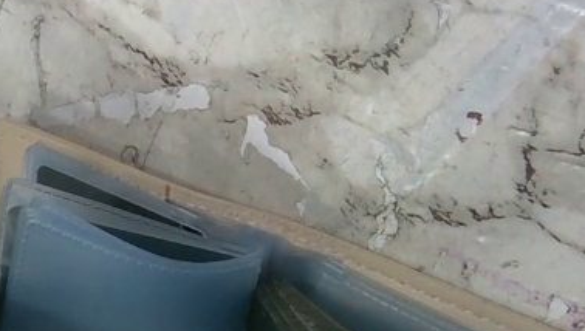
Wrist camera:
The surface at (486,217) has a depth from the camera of 0.131 metres.
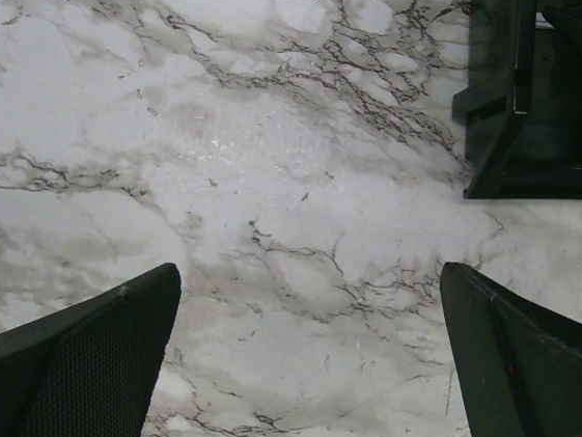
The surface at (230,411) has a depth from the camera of 0.282 metres.
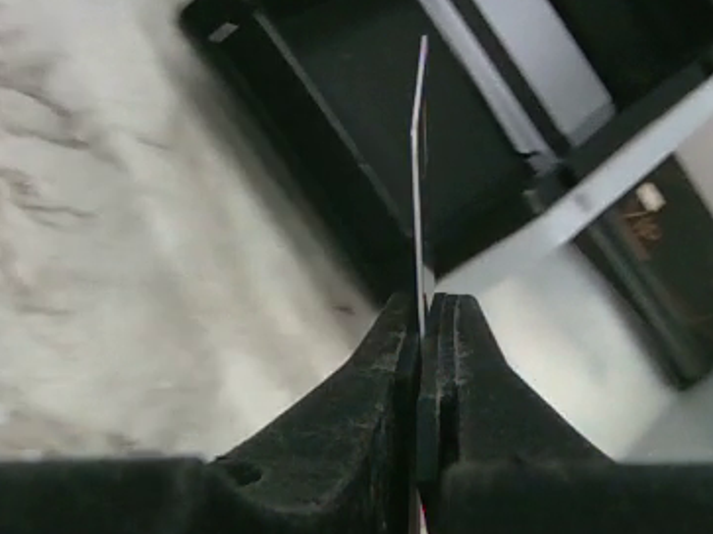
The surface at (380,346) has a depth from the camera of 0.117 metres.
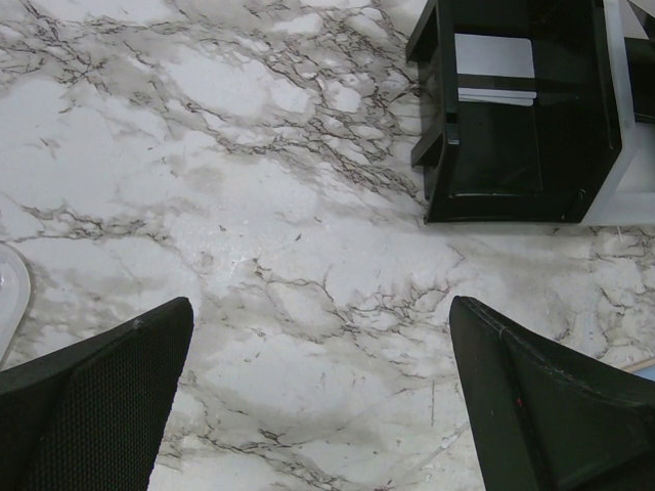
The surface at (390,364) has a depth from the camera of 0.322 metres.
